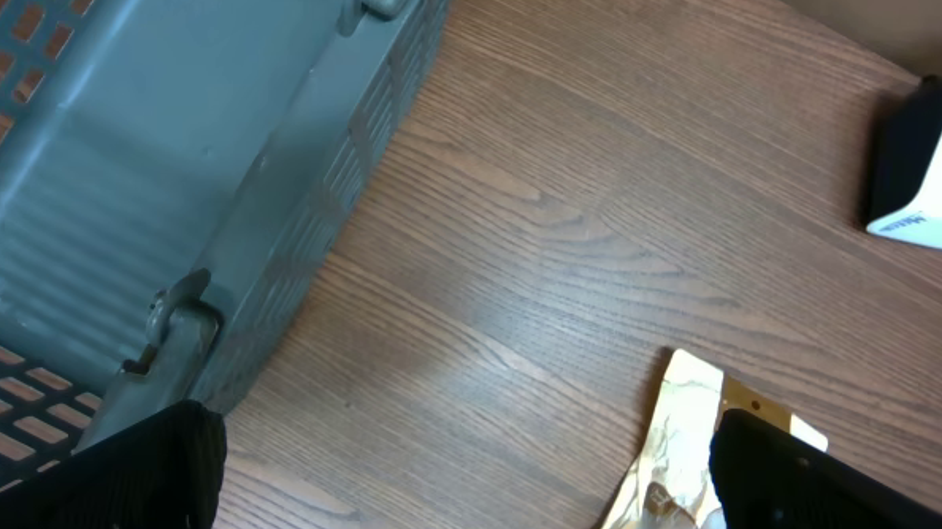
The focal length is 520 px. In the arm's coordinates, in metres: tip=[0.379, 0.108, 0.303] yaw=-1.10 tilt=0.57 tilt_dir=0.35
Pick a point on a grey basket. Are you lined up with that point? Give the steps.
Grey basket: pixel (184, 92)
Spot straight below the gripper: (429, 334)
Offset right in the image ≈ -0.193 m
Offset up in the image ≈ 0.183 m
Image right, in the arm's axes = (cos(yaw), sin(yaw)) = (cos(-1.10), sin(-1.10)) = (0.454, -0.891)
Image up, in the arm's axes = (-sin(yaw), cos(yaw)) = (0.891, 0.454)
Move = offset right × image right + offset up × image up = -0.193 × (0.454, -0.891) + 0.183 × (0.891, 0.454) = (0.075, 0.255) m
New position = tip + move = (0.379, 0.108) + (0.075, 0.255) = (0.454, 0.363) m
Length of the move = √(0.075² + 0.255²) = 0.266 m
Lined up (within 0.02 m)? 0.266 ≥ 0.02, so no
